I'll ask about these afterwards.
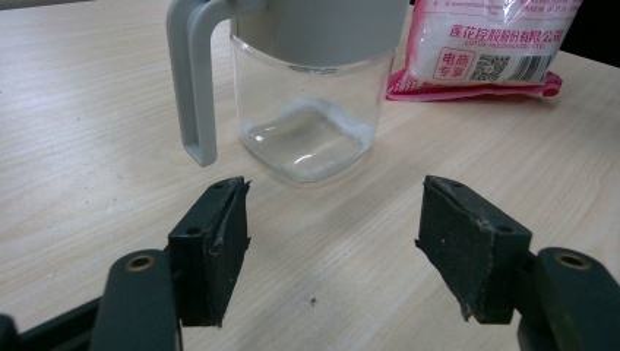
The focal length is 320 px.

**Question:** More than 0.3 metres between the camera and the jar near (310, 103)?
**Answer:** no

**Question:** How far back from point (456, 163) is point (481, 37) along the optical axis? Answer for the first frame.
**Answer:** 0.037 metres

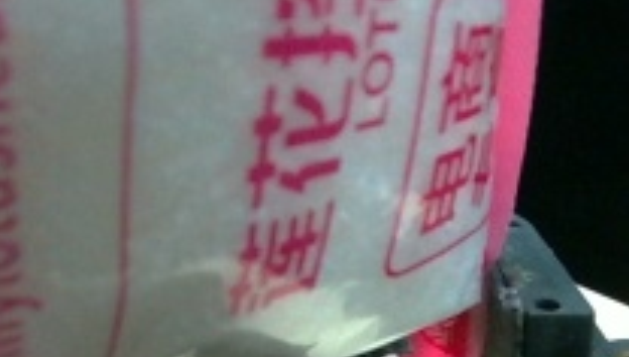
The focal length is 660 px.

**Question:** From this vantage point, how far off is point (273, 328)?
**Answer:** 0.065 metres

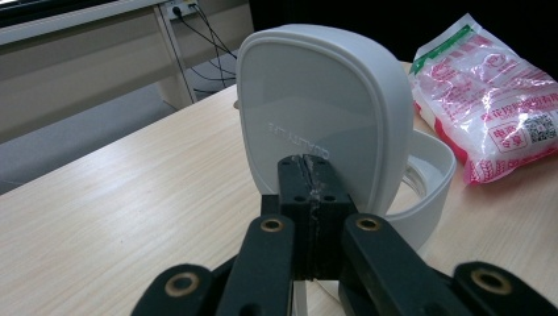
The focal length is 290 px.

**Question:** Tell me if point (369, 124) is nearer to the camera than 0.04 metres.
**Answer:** no

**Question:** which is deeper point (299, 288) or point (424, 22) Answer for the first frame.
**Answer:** point (424, 22)

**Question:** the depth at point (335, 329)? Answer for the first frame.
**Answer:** 0.121 metres

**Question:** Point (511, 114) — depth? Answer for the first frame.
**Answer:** 0.259 metres

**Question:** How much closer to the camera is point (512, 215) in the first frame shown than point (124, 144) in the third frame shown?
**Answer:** 0.243 metres

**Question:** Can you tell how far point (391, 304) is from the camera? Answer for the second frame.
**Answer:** 0.073 metres

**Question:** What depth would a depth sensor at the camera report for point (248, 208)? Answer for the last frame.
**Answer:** 0.281 metres

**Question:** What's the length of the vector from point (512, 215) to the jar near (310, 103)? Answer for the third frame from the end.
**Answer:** 0.126 metres

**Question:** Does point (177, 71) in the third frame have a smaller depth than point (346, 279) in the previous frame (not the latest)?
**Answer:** no

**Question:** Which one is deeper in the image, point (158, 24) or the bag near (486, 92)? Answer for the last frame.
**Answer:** point (158, 24)

